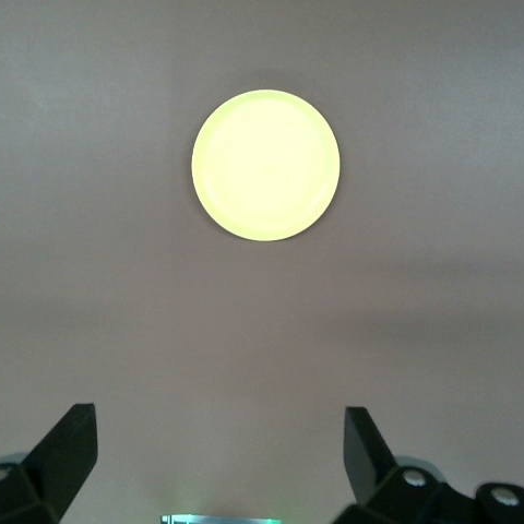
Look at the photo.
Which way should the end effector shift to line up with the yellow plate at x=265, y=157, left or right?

right

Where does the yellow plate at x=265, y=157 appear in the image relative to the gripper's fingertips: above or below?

above

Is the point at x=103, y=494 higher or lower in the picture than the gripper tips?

lower

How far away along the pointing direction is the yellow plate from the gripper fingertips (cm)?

39.2

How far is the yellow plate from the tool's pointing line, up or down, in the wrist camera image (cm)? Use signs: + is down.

-15.0

